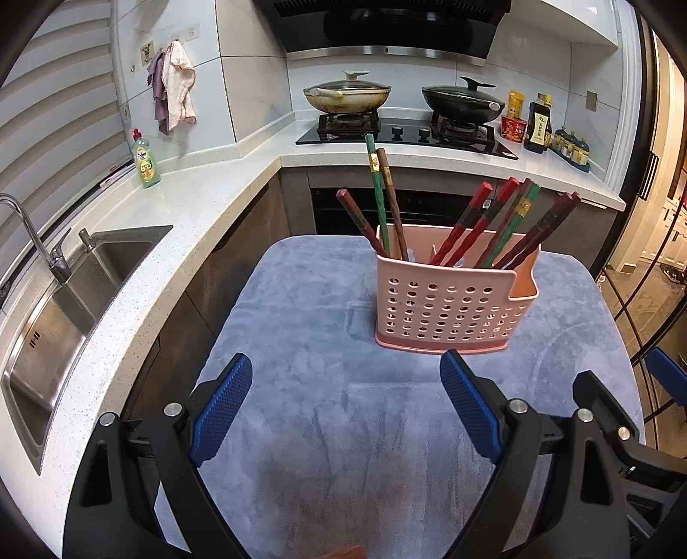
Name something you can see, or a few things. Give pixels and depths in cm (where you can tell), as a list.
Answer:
- pink perforated utensil holder (451, 310): 25.8 cm
- white counter (180, 215): 50.3 cm
- green soap bottle (146, 161): 65.0 cm
- steel sink (65, 318)

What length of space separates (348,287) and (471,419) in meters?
0.337

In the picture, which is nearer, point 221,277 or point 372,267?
point 372,267

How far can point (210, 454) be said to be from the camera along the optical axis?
0.216ft

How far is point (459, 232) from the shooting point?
0.622ft

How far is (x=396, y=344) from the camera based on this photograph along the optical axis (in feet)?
1.074

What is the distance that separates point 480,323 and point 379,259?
0.143m

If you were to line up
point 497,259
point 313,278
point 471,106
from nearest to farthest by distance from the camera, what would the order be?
point 497,259 < point 313,278 < point 471,106

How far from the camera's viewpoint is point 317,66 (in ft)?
3.080

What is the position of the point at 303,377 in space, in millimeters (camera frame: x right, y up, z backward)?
(-50, -122, -309)

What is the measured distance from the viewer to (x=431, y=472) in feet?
0.693

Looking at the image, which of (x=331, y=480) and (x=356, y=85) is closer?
(x=331, y=480)

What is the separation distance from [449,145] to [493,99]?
26.8cm

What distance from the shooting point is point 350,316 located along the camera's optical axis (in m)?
0.371

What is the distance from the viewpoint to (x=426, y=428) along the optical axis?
0.814ft

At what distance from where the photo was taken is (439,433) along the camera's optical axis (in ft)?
0.793

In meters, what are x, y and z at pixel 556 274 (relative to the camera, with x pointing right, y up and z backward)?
(0.410, 0.008, -0.387)

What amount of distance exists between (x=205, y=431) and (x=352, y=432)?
229 mm
